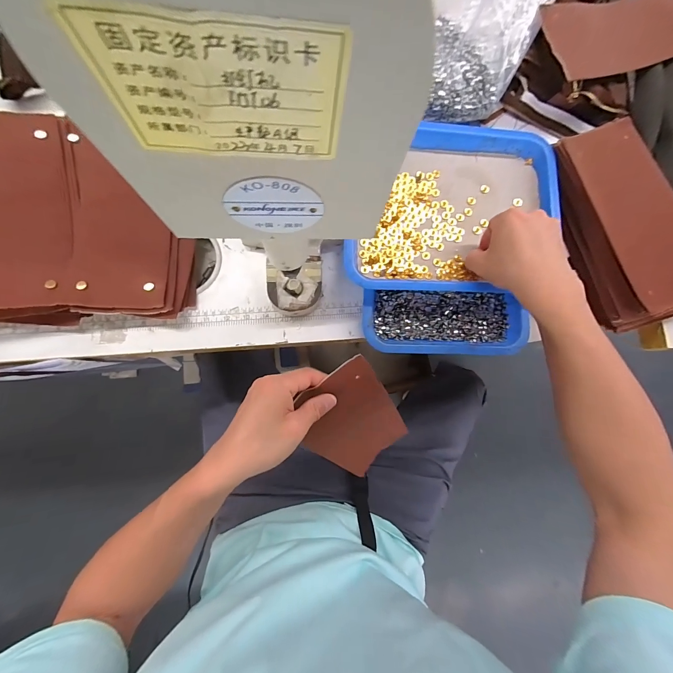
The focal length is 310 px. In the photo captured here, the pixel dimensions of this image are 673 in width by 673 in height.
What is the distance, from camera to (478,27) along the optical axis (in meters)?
0.438

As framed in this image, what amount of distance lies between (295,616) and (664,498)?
0.334 metres

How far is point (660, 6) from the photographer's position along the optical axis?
43.9 centimetres

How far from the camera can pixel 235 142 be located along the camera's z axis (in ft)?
0.400

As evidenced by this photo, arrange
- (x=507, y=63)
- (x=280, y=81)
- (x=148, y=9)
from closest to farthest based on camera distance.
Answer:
(x=148, y=9)
(x=280, y=81)
(x=507, y=63)

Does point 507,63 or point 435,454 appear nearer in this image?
point 507,63

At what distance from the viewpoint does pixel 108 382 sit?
4.490ft

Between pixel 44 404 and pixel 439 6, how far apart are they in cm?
166.2

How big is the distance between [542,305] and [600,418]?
118mm

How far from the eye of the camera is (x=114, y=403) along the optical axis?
1407mm

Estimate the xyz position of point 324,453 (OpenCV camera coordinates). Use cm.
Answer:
(-1.5, 15.1, 40.3)

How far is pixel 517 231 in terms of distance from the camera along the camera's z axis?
0.325 meters

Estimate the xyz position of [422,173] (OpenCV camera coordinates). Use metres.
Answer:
(0.116, -0.219, 0.419)

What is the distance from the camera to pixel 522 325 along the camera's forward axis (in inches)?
16.16

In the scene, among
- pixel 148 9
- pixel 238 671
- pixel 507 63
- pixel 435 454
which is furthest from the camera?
pixel 435 454

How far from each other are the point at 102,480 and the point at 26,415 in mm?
456

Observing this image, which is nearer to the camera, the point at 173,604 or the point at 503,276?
the point at 503,276

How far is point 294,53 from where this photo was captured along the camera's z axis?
9.0 cm

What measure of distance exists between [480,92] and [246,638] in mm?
653

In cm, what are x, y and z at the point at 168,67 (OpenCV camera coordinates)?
(-5.0, -8.0, 9.2)

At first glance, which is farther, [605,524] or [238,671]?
[605,524]

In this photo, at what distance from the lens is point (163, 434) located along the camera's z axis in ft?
5.162

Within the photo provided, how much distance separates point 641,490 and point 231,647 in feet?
1.182
